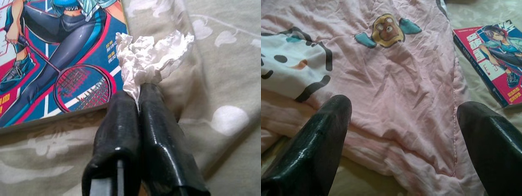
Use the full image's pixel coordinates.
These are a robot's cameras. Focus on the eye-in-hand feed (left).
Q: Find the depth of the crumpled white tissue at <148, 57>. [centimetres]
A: Depth: 12.0 centimetres.
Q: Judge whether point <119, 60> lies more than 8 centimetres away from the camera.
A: yes
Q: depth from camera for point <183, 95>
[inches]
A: Maybe 4.2 inches.
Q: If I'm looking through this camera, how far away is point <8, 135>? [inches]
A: Roughly 5.1 inches from the viewpoint.
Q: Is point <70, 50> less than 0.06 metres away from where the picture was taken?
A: no
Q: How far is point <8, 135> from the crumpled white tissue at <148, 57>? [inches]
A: It comes to 4.9 inches.
